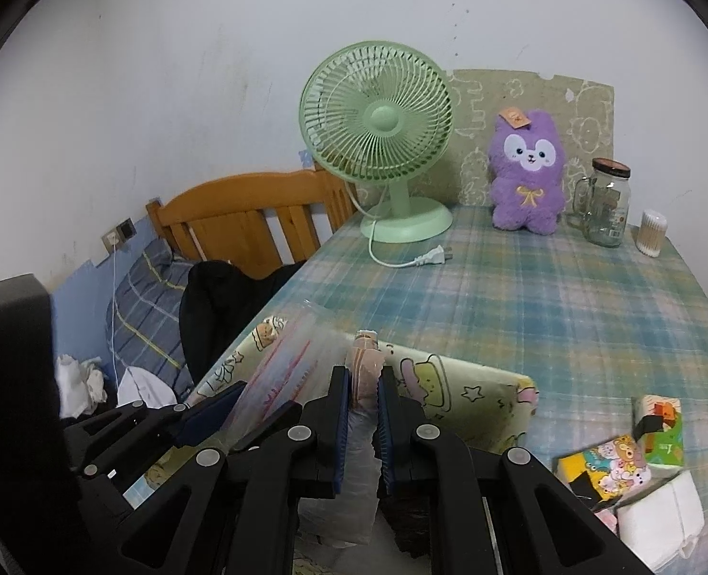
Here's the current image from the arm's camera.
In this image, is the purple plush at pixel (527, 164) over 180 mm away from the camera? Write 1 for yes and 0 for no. 1
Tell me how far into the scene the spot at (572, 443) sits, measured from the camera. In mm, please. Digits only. 165
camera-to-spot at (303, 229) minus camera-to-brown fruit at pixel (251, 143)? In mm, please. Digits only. brown fruit not found
